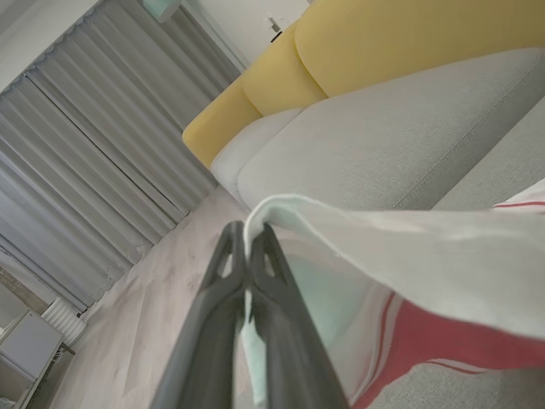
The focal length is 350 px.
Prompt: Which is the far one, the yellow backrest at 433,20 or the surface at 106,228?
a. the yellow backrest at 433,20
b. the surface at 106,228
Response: b

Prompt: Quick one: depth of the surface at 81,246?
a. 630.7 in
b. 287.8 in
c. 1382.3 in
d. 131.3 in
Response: d

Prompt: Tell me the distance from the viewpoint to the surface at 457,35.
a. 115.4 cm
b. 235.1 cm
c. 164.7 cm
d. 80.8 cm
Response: d

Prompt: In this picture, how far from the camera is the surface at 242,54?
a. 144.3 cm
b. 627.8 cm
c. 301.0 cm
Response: c

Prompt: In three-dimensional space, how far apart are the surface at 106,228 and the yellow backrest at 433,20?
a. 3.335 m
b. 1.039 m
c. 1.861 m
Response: a

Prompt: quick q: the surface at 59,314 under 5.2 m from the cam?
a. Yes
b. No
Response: a

